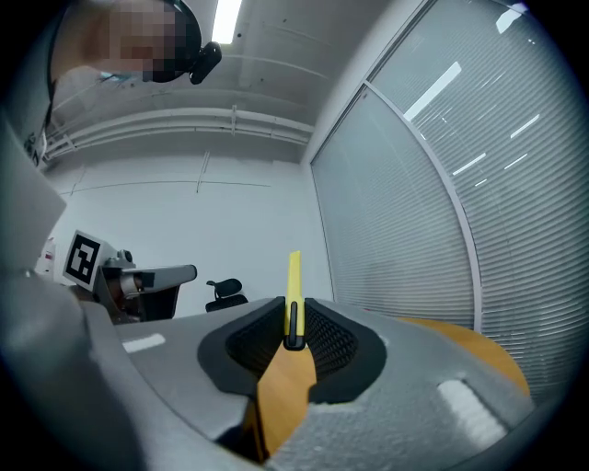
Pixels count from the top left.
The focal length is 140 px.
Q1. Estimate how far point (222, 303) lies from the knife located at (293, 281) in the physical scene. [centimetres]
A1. about 105.6 cm

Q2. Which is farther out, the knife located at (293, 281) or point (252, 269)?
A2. point (252, 269)

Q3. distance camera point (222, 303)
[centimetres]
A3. about 89.5 cm

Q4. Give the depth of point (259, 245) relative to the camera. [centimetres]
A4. about 135.5 cm

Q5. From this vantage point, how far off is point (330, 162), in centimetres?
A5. about 123.0 cm

